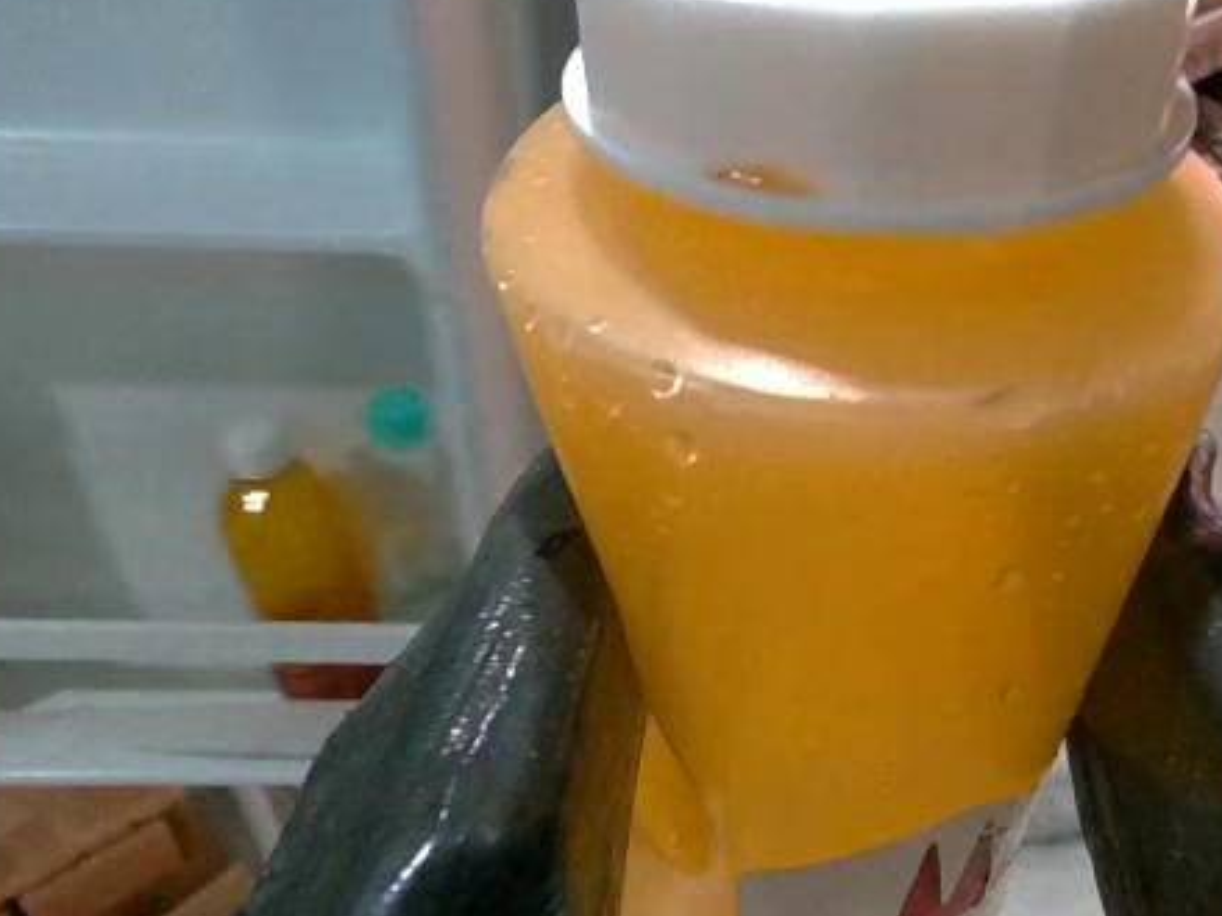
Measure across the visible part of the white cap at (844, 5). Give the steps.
Actual size ≈ 3.4 cm
Edges: (580, 5), (1192, 5)
Apparent size = 1192 − 580 = 612 px
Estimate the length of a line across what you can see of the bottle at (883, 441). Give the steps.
Actual size ≈ 3.7 cm
Edges: (572, 486), (1209, 395)
Apparent size = √((1209 − 572)² + (486 − 395)²) = 643 px
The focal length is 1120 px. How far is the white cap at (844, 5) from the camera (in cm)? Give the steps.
Depth = focal length × actual size ÷ apparent size = 1120 × 3.4 ÷ 612 = 6.2 cm
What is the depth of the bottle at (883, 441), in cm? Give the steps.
Depth = focal length × actual size ÷ apparent size = 1120 × 3.7 ÷ 643 = 6.4 cm
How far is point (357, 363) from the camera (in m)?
0.510
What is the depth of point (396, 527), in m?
0.570
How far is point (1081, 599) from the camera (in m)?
0.067
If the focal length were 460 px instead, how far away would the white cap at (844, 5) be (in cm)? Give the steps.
Depth = focal length × actual size ÷ apparent size = 460 × 3.4 ÷ 612 = 2.6 cm
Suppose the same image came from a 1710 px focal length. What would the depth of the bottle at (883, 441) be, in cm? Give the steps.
Depth = focal length × actual size ÷ apparent size = 1710 × 3.7 ÷ 643 = 9.8 cm
